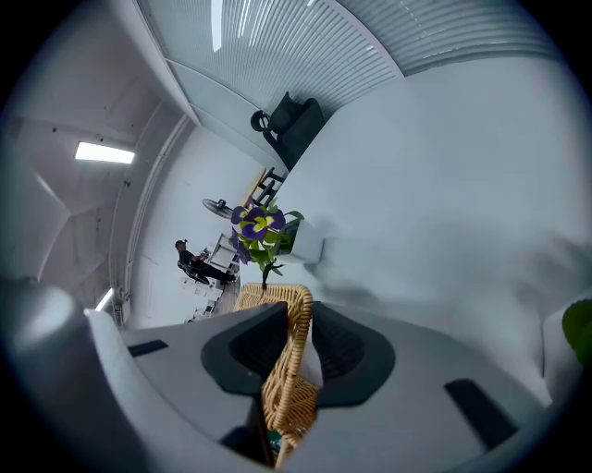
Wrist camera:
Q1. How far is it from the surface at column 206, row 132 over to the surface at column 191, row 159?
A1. approximately 0.70 m

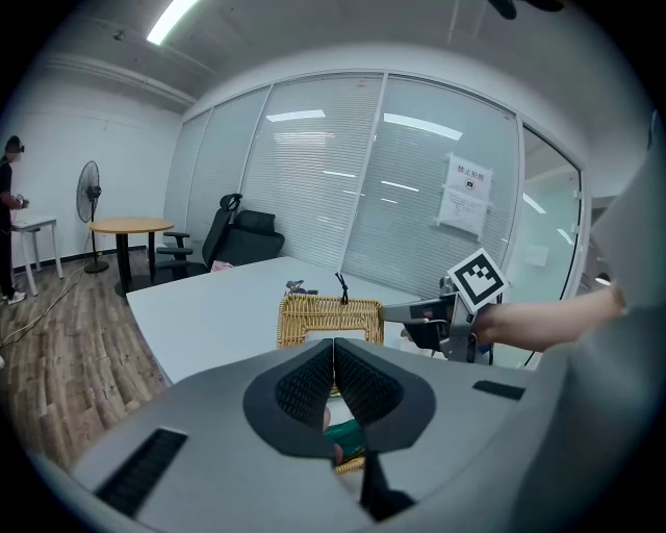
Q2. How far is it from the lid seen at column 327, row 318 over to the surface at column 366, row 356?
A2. approximately 0.16 m

